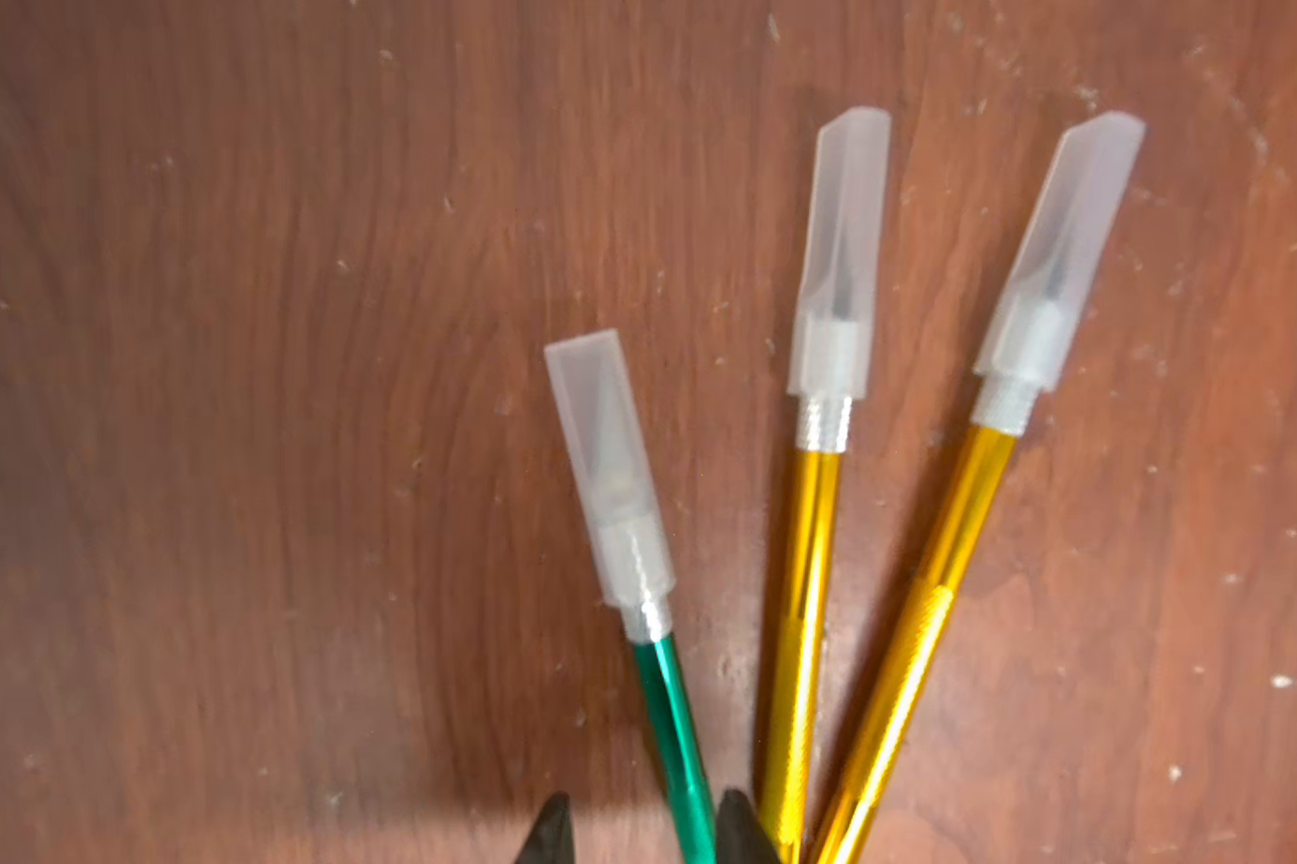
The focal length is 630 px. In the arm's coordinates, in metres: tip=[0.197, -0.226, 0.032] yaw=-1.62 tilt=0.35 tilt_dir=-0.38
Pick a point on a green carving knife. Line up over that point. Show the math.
Green carving knife: at (674, 731)
Spot straight below the gripper: (637, 734)
Offset right in the picture ≈ 0.006 m
Offset up in the picture ≈ 0.003 m
Picture right, in the arm's axes = (cos(yaw), sin(yaw)) = (cos(-1.62), sin(-1.62)) = (-0.049, -0.999)
Picture up, in the arm's axes = (-sin(yaw), cos(yaw)) = (0.999, -0.049)
Move = offset right × picture right + offset up × picture up = 0.006 × (-0.049, -0.999) + 0.003 × (0.999, -0.049) = (0.003, -0.006) m
New position = tip + move = (0.197, -0.226) + (0.003, -0.006) = (0.200, -0.232) m
Length of the move = √(0.003² + (-0.006)²) = 0.007 m
Already lined up (within 0.02 m)? 0.007 < 0.02, so yes
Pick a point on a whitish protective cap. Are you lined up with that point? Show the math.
Whitish protective cap: at (602, 450)
Spot straight below the gripper: (637, 734)
Offset right in the picture ≈ -0.005 m
Offset up in the picture ≈ 0.050 m
Picture right, in the arm's axes = (cos(yaw), sin(yaw)) = (cos(-1.62), sin(-1.62)) = (-0.049, -0.999)
Picture up, in the arm's axes = (-sin(yaw), cos(yaw)) = (0.999, -0.049)
Move = offset right × picture right + offset up × picture up = -0.005 × (-0.049, -0.999) + 0.050 × (0.999, -0.049) = (0.050, 0.003) m
New position = tip + move = (0.197, -0.226) + (0.050, 0.003) = (0.247, -0.223) m
Length of the move = √(0.050² + 0.003²) = 0.050 m
Lined up (within 0.02 m)? 0.050 ≥ 0.02, so no
